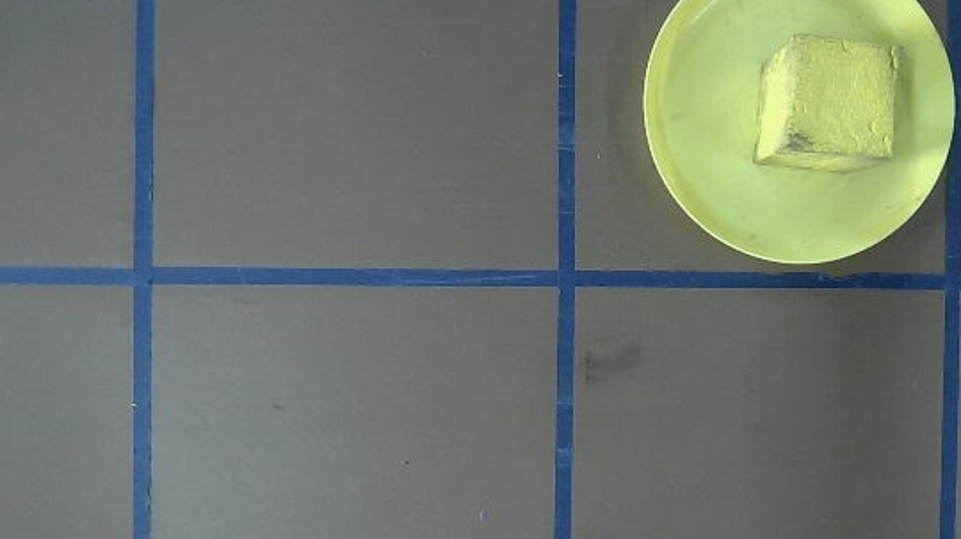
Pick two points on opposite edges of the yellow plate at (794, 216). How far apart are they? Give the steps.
Physical span ≈ 18.3 cm
Opposite edges: (645, 104), (954, 104)
Span in the image = 954 - 645 = 309 px
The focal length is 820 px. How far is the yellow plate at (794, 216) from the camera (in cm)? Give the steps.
Distance = focal length · physical span / span in the image = 820 · 18.3 / 309 = 48.6 cm
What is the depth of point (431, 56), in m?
0.48
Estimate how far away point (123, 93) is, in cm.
46.8
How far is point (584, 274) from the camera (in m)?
0.49
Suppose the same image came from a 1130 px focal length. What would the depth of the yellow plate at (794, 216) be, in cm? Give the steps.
Distance = focal length · physical span / span in the image = 1130 · 18.3 / 309 = 66.9 cm
